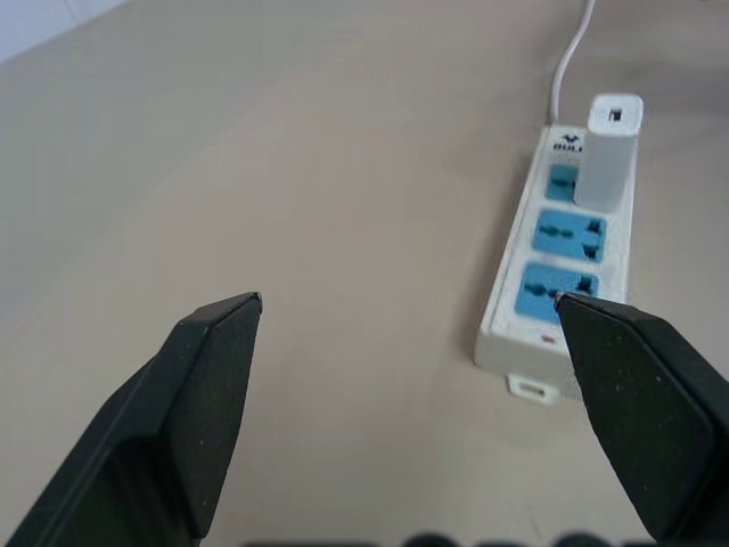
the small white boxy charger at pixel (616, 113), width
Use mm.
24 mm

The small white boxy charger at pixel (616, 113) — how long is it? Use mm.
59 mm

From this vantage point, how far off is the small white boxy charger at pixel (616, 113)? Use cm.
21.8 cm

